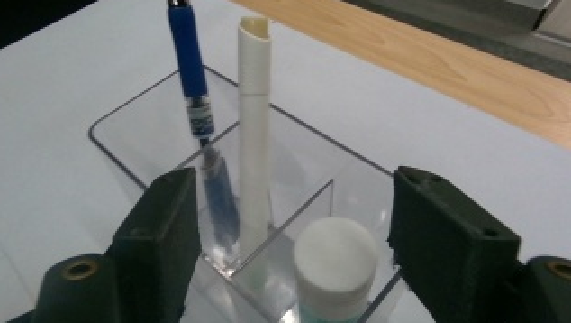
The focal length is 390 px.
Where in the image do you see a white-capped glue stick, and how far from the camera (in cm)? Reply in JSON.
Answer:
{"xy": [332, 275], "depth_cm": 11.4}

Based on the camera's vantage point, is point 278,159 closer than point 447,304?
No

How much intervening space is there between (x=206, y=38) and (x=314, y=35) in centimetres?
11.1

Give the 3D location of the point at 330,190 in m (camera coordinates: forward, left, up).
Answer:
(0.164, -0.018, -0.012)

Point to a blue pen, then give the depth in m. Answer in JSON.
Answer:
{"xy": [190, 76], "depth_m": 0.176}

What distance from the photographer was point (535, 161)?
10.38 inches

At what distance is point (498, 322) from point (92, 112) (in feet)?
1.067

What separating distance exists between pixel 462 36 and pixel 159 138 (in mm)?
1534

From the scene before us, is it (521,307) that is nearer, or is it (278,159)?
(521,307)

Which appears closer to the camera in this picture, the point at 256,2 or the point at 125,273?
the point at 125,273

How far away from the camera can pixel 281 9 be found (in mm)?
446

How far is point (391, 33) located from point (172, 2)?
0.292 m

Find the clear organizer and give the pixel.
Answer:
[150,116]

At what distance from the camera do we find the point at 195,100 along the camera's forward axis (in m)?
0.180

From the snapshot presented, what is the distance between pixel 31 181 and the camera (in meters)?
0.273

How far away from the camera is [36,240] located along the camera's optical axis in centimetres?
24.1

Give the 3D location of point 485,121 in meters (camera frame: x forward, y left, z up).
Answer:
(0.289, -0.142, 0.028)

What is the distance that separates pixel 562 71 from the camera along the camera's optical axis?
1333 millimetres

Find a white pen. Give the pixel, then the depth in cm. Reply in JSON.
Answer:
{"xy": [253, 121], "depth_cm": 15.6}

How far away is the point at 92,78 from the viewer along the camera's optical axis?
35.1 centimetres

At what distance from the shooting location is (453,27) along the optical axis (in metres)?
1.520
